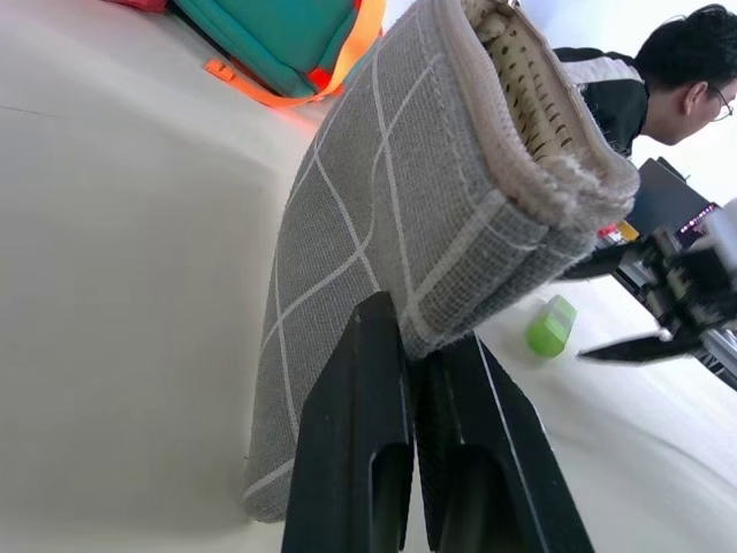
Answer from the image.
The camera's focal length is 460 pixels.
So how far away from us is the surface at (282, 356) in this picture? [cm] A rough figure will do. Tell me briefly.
Depth: 13 centimetres.
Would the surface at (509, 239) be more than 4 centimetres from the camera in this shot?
Yep
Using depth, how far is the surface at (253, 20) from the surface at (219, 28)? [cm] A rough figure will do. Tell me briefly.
3 centimetres
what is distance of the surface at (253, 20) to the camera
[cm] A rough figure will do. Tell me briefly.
Somewhere near 38 centimetres.
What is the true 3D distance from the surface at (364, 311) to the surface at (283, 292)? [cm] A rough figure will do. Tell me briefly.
About 7 centimetres, straight-line.
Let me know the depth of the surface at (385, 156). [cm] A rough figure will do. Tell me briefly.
Maybe 11 centimetres.
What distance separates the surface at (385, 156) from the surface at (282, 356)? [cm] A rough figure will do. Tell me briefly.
Looks like 6 centimetres.
